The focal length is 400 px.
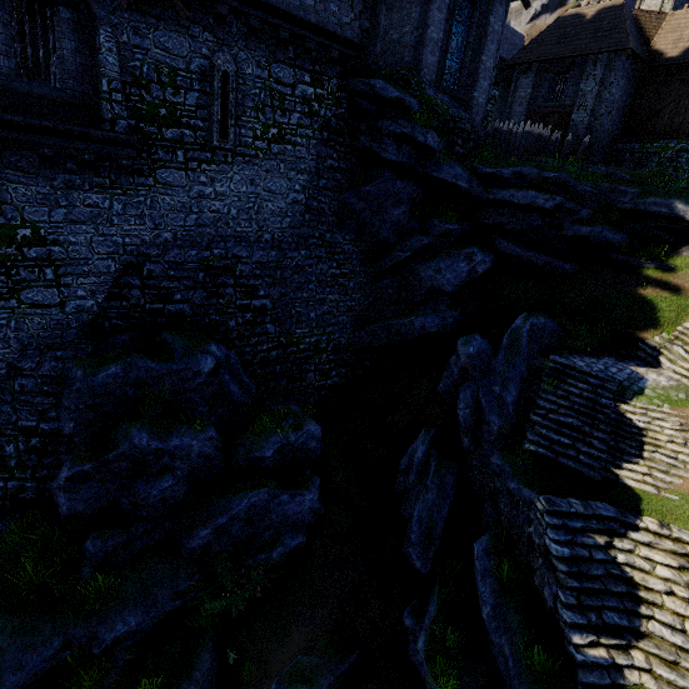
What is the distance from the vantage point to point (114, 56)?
10081 mm

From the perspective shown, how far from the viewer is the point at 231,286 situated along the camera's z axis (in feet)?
46.7

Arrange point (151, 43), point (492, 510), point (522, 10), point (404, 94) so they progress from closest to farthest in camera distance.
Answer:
point (151, 43) → point (492, 510) → point (404, 94) → point (522, 10)

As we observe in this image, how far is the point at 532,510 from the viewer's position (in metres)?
11.2

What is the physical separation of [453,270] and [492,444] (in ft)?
23.4

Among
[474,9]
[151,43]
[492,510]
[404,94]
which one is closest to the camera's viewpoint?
[151,43]

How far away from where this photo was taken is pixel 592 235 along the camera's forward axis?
16887 millimetres

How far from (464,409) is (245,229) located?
33.1 ft

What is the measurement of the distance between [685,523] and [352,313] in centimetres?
1274

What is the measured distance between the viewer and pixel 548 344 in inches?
616

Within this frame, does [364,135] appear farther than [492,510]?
Yes

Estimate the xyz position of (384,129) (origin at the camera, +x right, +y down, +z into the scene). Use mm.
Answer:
(1530, -8200, 14724)

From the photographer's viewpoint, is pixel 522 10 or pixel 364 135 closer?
pixel 364 135

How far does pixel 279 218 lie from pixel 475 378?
933 cm

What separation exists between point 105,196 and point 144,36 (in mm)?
4389

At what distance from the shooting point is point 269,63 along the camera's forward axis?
12505mm

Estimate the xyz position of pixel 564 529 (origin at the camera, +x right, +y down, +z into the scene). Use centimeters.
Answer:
(561, 467, 1032)

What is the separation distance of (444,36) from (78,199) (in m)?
15.4

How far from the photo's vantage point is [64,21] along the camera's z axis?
381 inches

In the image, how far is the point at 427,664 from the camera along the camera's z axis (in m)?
10.7

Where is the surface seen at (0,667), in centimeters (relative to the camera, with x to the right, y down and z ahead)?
(-764, 714, 952)

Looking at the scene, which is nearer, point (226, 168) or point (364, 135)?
point (226, 168)

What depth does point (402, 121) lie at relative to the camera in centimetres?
1460
